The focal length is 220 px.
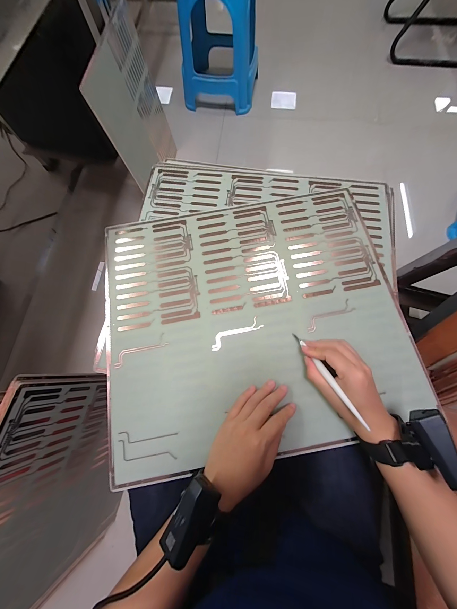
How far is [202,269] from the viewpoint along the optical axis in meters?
0.393

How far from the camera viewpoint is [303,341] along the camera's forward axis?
0.340 m

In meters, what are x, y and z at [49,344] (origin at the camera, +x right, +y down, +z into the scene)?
(-0.674, 0.150, 0.814)

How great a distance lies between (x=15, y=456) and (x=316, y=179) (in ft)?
2.347

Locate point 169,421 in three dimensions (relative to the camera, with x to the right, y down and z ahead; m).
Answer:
(-0.089, 0.175, 0.325)

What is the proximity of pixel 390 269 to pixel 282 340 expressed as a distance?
0.776ft

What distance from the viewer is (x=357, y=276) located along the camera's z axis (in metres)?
0.380

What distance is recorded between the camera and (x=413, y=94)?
1.265m

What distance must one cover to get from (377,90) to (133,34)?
1.452m

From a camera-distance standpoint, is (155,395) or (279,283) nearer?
(155,395)

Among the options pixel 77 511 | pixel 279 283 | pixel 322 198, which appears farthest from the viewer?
pixel 77 511

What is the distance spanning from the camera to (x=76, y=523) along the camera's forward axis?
1.560 feet

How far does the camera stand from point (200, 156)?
42.47 inches

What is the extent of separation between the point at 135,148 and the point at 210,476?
0.952 meters

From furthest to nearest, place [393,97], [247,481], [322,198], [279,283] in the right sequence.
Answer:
[393,97] → [322,198] → [279,283] → [247,481]

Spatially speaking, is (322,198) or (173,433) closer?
(173,433)

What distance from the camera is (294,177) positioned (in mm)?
452

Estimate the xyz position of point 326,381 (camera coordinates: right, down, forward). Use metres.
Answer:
(0.134, 0.106, 0.298)

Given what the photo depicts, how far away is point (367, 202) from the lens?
0.428m

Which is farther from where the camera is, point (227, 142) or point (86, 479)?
point (227, 142)

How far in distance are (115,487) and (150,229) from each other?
419 millimetres

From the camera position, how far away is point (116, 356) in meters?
0.349

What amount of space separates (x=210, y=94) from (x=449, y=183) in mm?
1254
